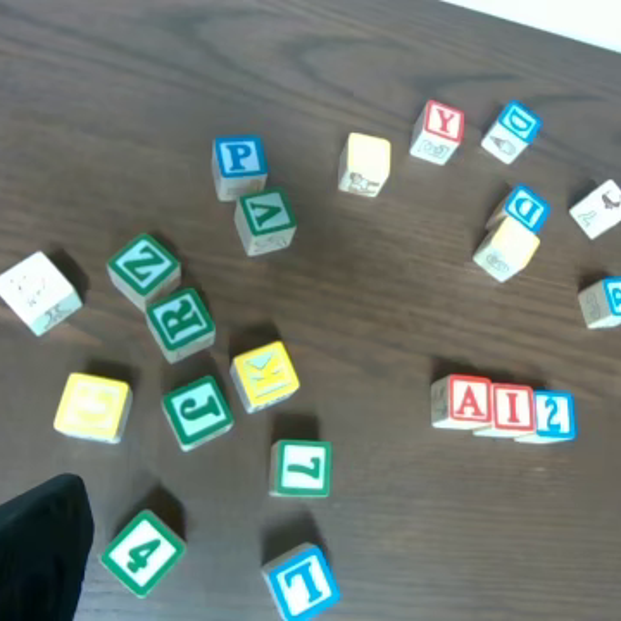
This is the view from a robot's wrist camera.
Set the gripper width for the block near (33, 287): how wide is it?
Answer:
Approximately 3.0 cm.
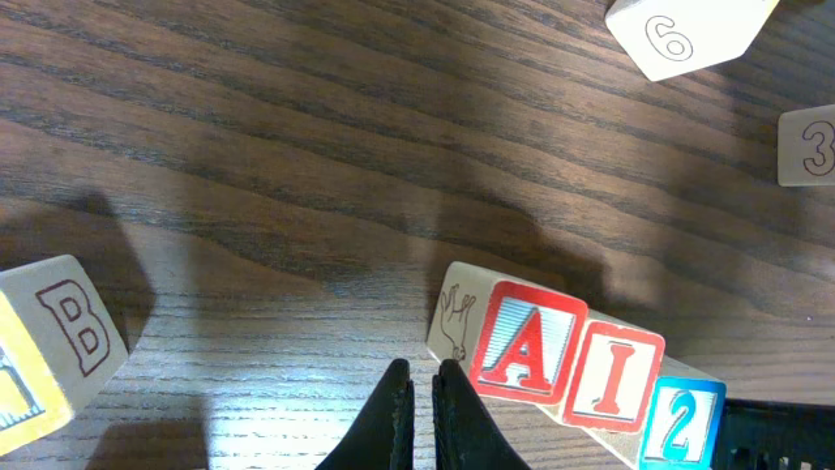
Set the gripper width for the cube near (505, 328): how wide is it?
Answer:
Approximately 4.0 cm.
